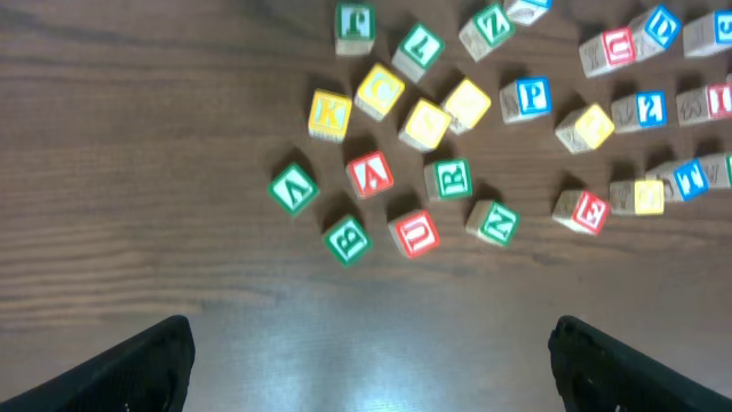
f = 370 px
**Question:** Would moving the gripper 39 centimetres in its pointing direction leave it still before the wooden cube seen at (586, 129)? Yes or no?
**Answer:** No.

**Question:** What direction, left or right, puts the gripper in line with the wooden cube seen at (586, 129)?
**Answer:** Right.

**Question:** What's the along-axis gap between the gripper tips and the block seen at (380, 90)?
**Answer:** Approximately 0.238 metres.

